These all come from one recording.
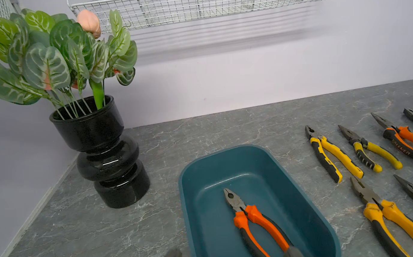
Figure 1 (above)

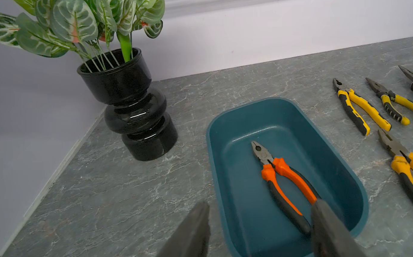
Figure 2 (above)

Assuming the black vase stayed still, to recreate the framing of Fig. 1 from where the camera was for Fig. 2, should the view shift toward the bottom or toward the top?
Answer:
toward the top
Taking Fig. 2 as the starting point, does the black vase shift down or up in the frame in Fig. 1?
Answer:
down
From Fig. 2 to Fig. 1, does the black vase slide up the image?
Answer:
no
